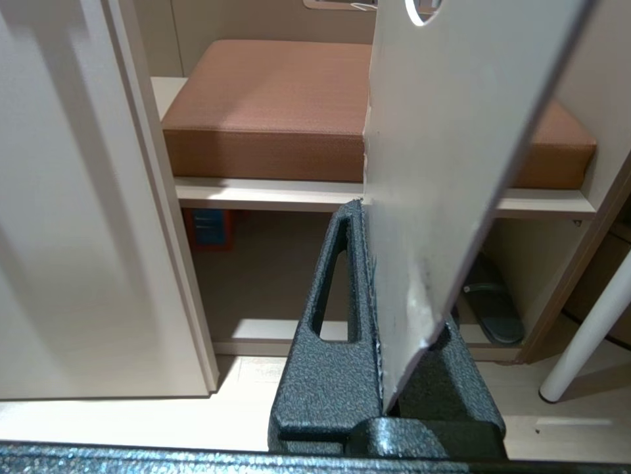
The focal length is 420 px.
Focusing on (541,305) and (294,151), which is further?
(541,305)

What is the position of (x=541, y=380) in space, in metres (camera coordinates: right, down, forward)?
(0.474, 0.301, 0.876)

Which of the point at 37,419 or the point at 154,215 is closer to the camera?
the point at 154,215

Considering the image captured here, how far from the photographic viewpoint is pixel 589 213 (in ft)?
2.122

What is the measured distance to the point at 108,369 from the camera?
77.8 cm

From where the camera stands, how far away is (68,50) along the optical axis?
1.409 feet

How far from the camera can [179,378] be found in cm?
80.0

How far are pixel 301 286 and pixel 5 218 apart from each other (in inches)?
23.06

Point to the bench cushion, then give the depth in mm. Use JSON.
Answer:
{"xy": [269, 111], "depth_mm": 674}

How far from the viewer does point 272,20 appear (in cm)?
93.9

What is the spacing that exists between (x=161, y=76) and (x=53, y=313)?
0.615 meters

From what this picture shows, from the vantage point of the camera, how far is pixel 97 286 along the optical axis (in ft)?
2.103

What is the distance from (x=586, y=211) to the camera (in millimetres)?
646

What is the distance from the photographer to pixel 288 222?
114.7 cm

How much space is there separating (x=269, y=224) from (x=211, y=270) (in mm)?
206

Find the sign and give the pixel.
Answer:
(447, 151)

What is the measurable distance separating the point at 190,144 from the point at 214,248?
43.9 cm

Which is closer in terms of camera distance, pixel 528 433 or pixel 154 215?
pixel 154 215

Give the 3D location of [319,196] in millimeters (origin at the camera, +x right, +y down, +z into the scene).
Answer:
(7, -63, 667)
